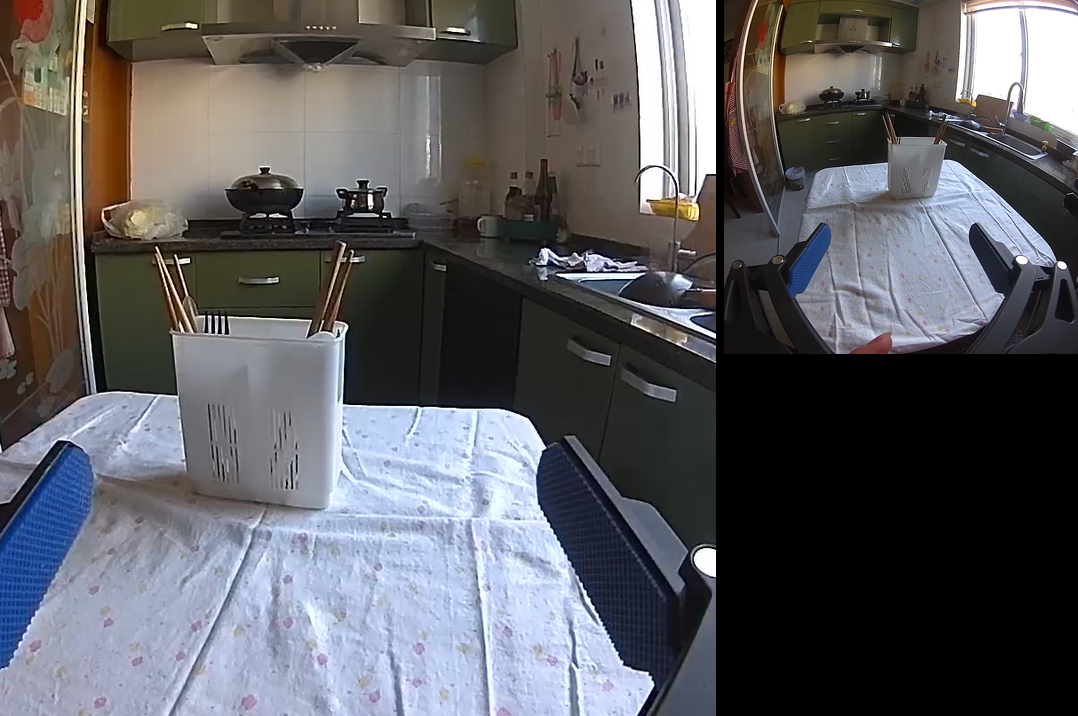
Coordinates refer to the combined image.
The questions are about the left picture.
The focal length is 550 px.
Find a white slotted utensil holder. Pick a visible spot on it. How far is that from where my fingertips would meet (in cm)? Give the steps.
Where the fingertips would meet: at (311, 447), depth ≈ 12.9 cm
White slotted utensil holder: at (260, 412), depth ≈ 44.7 cm
Ahead = object depth - fingertip depth = 44.7 - 12.9 = 31.8 cm
Right of the fingertips ≈ -4.0 cm
Down from the fingertips ≈ 5.8 cm
Total distance = √(ahead² + right² + down²) = √(31.8² + (-4.0)² + 5.8²) = 32.6 cm
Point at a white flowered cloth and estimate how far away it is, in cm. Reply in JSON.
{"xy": [314, 642], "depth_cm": 29.9}
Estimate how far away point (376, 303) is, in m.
2.109
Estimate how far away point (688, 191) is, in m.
1.377
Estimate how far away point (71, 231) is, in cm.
188.0
